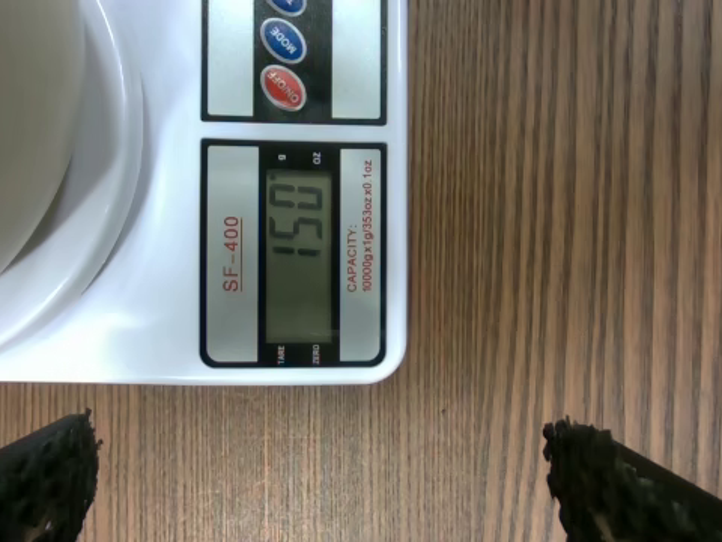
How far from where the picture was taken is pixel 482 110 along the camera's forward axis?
167 millimetres

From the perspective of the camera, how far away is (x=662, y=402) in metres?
0.169

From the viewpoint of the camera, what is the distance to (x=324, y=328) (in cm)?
14.8

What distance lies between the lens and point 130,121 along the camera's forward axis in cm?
13.4

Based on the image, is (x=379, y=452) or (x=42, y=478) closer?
(x=42, y=478)

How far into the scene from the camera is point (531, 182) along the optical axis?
0.550 feet

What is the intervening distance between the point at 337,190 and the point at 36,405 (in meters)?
0.130

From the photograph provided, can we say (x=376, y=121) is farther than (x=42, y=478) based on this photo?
Yes

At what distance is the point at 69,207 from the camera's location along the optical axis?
129mm

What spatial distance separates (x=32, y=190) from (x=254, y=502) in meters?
0.123

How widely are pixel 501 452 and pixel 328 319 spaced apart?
77mm

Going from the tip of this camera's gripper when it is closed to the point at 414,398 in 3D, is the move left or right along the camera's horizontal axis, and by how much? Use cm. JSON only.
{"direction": "right", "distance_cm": 2.4}

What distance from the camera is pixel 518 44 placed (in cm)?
16.7

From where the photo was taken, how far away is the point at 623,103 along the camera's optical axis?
0.168 metres

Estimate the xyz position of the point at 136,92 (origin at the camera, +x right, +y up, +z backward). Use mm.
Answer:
(-65, 51, -137)

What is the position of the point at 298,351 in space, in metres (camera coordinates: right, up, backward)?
(-0.019, -0.024, -0.146)

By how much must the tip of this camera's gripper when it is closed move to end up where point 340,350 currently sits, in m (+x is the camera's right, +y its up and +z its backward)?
(0.000, 0.010, -0.053)

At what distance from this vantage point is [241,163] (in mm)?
144

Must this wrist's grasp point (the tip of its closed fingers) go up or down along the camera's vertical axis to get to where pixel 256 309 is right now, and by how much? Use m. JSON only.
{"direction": "up", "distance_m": 0.022}

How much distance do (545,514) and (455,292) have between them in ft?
0.267

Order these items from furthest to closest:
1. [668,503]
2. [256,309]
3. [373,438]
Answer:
[373,438] → [256,309] → [668,503]

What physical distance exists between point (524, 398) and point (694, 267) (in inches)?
2.84

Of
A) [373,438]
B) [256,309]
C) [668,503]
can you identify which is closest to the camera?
[668,503]

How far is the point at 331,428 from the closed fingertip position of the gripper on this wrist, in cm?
7.4

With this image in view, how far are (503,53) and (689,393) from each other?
0.131 m

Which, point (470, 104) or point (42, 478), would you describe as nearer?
point (42, 478)

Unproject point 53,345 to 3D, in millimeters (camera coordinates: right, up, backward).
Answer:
(-92, -22, -141)
